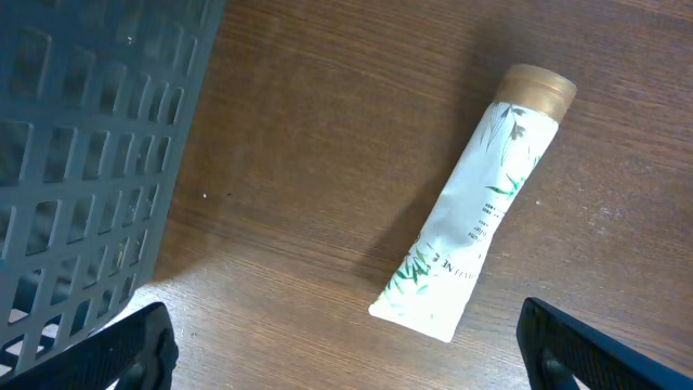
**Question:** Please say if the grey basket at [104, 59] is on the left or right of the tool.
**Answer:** left

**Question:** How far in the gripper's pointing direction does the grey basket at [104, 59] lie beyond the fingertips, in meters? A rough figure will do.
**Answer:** 0.11 meters

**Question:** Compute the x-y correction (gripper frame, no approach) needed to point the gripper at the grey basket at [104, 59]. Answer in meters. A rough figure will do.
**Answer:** left 0.12 meters, then up 0.06 meters

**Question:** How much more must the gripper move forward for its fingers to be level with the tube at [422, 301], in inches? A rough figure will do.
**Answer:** 5 inches

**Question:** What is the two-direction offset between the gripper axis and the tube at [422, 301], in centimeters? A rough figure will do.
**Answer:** right 6 centimeters, then down 12 centimeters

